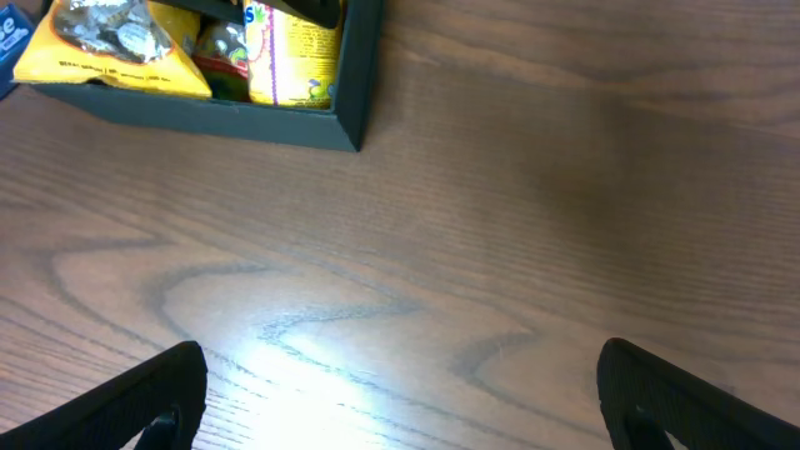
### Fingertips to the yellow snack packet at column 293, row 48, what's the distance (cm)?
around 19.6 cm

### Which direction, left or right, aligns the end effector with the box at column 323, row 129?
left

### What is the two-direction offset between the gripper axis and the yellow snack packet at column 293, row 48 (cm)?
5.9 cm left, then 6.6 cm up

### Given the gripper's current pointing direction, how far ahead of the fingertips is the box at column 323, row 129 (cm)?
around 18.3 cm

